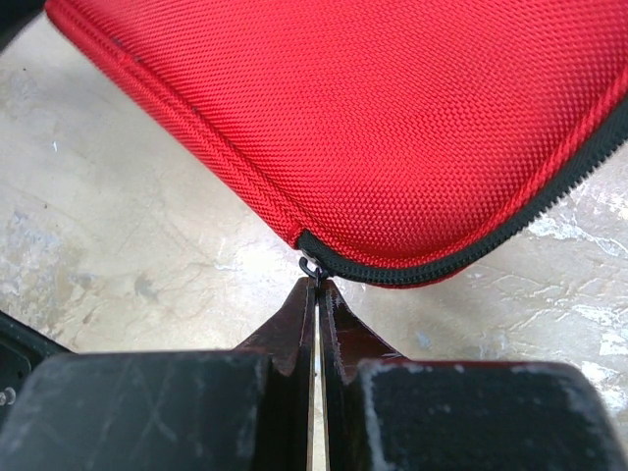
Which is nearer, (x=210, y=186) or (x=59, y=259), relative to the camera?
(x=210, y=186)

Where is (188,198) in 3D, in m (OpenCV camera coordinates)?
(-0.085, -0.027, 0.247)

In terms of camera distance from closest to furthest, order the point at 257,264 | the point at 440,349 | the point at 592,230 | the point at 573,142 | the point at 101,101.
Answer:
the point at 573,142 < the point at 592,230 < the point at 440,349 < the point at 257,264 < the point at 101,101

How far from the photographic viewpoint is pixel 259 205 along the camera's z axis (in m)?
0.12

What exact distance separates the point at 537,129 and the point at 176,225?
213 millimetres

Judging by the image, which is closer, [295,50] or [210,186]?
[295,50]

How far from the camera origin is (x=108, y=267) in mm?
271

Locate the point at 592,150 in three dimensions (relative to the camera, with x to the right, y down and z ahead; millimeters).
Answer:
(71, -24, 100)

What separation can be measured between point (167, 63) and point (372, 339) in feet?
0.37

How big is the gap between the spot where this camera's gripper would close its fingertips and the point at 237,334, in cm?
10.8

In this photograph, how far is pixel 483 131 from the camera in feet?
0.36

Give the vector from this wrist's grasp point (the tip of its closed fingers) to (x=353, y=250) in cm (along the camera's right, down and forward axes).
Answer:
(1.1, -1.5, -3.4)

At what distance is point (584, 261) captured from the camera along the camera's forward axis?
6.88 inches

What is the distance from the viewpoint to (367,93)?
115mm

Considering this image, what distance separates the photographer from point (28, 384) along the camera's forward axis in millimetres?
33

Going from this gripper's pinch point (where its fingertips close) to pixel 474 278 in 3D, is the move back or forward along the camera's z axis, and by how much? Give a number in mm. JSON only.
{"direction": "forward", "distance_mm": 41}

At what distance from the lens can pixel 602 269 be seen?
172mm

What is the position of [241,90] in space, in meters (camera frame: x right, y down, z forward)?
(-0.026, -0.048, 0.123)

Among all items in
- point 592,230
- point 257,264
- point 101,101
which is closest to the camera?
point 592,230

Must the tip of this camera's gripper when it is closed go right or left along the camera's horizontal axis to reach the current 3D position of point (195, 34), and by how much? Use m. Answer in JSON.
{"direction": "left", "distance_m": 0.041}

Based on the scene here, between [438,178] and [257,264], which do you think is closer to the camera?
[438,178]

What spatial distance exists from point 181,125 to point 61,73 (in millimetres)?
231

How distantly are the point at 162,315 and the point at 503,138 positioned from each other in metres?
0.23

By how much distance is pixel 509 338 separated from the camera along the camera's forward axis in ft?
0.61

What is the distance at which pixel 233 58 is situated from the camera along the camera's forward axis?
12.4 centimetres

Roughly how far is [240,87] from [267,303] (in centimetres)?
13.7

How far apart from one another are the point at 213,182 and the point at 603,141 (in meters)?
0.20
